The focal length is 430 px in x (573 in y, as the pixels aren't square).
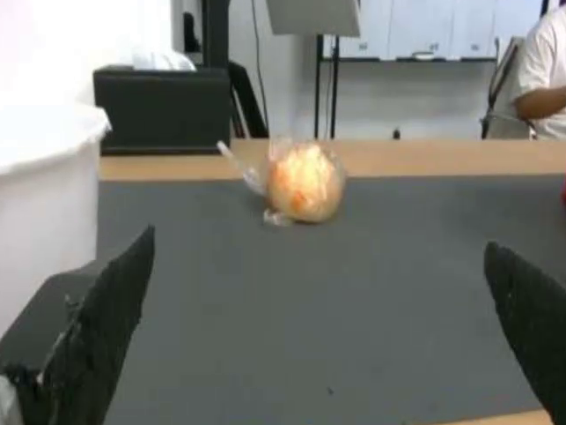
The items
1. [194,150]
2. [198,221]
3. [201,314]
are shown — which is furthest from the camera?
[194,150]

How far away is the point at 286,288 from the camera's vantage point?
0.334m

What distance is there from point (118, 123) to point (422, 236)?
0.463m

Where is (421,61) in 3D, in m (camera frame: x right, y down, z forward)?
(0.946, -0.774, 3.000)

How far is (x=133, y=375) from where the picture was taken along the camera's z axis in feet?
0.802

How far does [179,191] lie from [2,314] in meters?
0.291

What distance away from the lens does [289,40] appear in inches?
115.20

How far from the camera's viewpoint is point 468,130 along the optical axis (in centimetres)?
328.5

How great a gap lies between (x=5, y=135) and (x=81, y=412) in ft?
1.200

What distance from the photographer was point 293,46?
2945 mm

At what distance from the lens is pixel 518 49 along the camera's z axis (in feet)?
6.774

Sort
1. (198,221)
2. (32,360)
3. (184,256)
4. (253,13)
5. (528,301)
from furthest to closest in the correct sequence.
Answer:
(253,13)
(198,221)
(184,256)
(528,301)
(32,360)

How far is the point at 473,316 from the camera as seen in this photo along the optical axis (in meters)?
0.313

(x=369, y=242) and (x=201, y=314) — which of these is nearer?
(x=201, y=314)

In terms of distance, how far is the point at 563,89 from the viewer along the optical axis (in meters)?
1.867

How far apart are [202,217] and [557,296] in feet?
1.266

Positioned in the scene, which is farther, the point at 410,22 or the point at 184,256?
the point at 410,22

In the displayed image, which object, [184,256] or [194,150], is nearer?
[184,256]

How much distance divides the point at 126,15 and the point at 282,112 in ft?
7.657

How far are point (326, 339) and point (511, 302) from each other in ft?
0.593

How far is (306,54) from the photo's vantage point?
2.965 meters

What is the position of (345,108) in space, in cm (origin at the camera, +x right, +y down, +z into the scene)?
(43.9, -54.5, 308.2)

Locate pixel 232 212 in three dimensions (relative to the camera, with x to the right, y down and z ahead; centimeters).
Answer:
(-5.5, 0.0, 46.9)
